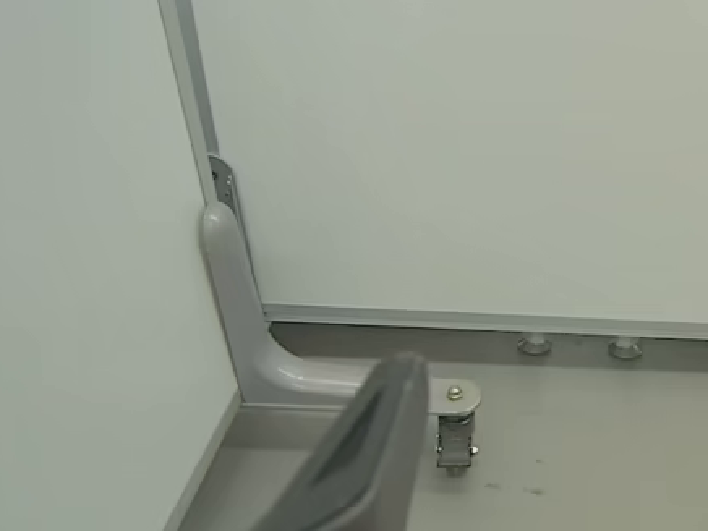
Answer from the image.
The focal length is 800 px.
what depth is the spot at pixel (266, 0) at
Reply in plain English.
Roughly 27.1 inches from the viewpoint.
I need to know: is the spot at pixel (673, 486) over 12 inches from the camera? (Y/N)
Y.
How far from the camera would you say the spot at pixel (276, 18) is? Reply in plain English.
Depth: 27.3 inches.
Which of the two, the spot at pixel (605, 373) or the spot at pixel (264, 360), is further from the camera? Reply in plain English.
Farther: the spot at pixel (605, 373)
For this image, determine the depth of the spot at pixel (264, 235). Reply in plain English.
Maybe 31.7 inches.
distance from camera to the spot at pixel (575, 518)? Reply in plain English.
The spot at pixel (575, 518) sits about 26.0 inches away.
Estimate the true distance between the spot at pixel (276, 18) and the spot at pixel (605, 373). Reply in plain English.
About 18.8 inches.
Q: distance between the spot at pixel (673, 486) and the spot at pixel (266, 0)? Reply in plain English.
It's about 21.7 inches.
